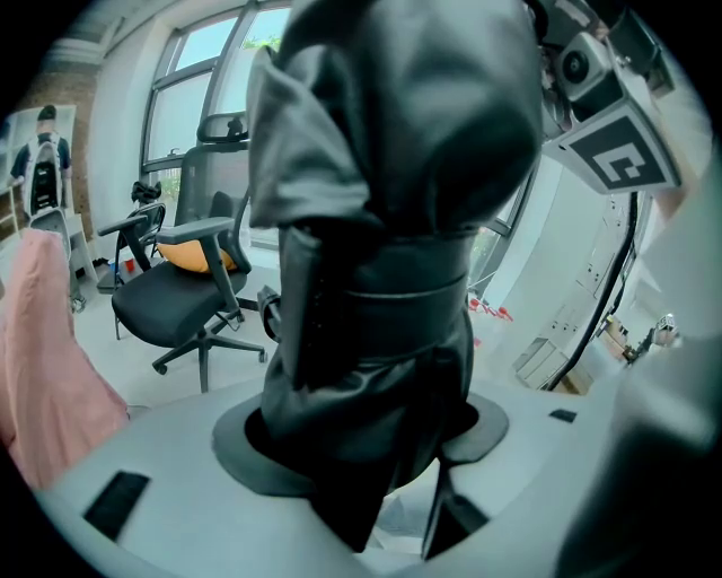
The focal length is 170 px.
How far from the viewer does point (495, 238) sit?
4.210 ft

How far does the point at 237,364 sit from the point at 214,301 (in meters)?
0.489

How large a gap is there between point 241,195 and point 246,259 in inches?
11.05

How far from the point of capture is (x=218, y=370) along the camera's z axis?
0.694 meters

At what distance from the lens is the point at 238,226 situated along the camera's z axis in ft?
1.973

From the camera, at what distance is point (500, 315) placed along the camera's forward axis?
102.7cm

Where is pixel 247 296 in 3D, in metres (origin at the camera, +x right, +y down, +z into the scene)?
(-0.806, 0.056, 1.081)

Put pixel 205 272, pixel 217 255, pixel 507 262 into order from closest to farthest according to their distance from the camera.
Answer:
pixel 217 255
pixel 205 272
pixel 507 262

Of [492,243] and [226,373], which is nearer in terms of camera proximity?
[226,373]

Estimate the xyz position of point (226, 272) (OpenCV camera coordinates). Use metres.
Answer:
(-0.453, -0.054, 0.484)

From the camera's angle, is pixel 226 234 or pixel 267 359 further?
pixel 267 359

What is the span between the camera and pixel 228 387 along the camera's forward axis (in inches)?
24.70

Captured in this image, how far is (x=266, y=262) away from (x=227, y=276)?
1.920 ft

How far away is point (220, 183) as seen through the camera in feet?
1.783

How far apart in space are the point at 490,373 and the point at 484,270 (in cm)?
97.9

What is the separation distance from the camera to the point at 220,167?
0.528 m

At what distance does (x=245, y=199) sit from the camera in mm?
572
